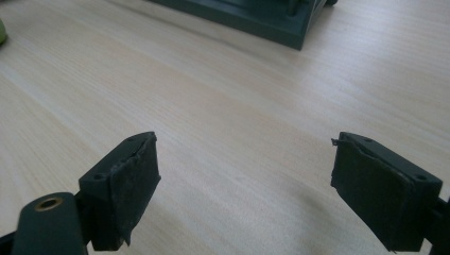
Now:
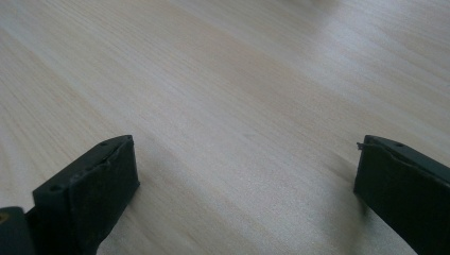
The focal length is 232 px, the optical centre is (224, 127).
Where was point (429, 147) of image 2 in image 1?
hidden
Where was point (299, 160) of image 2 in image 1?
[285, 199]
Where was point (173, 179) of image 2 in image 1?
[173, 221]
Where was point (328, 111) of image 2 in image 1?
[307, 152]
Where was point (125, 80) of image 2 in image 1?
[131, 134]
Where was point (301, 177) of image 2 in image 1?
[288, 214]
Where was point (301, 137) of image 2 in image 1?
[286, 177]
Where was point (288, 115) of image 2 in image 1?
[272, 158]
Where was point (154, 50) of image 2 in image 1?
[155, 107]
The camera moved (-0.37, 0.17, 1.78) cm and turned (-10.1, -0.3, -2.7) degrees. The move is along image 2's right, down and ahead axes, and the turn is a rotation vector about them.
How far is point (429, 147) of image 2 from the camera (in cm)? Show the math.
Match in image 1: hidden, so can't triangulate
Estimated depth ≈ 10.7 cm
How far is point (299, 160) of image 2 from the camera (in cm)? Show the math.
Match in image 1: (285, 199)
Lens distortion: small
Without the rotation = (285, 199) rotated by (10.1, 0.3, 2.7) degrees = (282, 159)
Shift in x = 282 - 299 = -17 px
Pixels from centre = 282 - 224 = 58 px
Depth = (focal length × move right - pixels from centre × move ahead) / shift = (232 × (-0.37) - 58 × 1.78) / (-17) = (-85.84 - 103.24) / (-17) = -189.08 / (-17) = 11.1 cm
